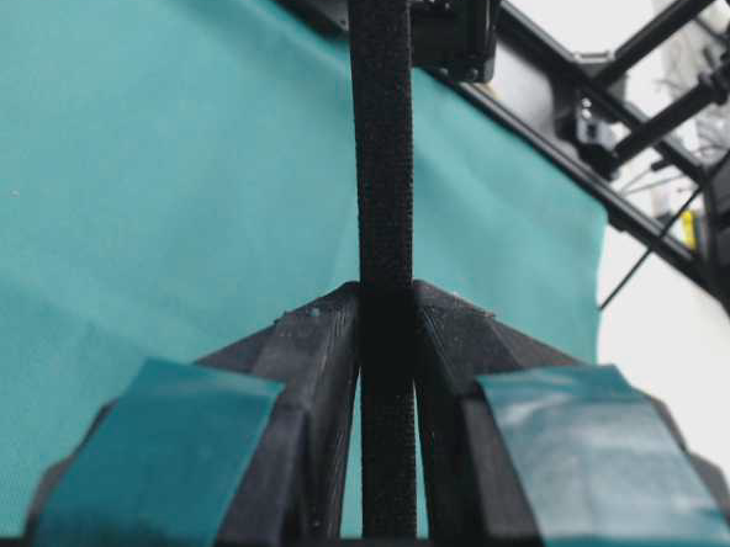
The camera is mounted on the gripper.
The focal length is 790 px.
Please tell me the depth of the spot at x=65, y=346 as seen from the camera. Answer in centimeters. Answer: 32.9
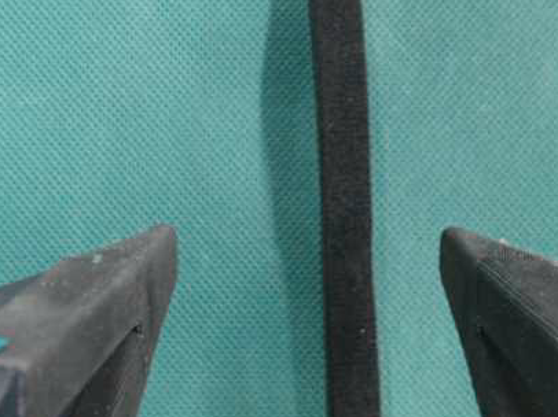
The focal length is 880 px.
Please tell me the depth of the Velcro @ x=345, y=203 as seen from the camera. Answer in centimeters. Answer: 18.0
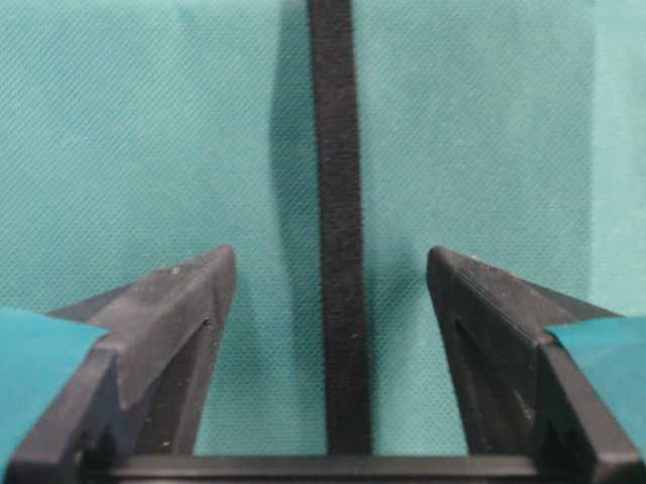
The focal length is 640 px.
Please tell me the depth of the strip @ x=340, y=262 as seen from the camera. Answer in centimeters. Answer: 15.0
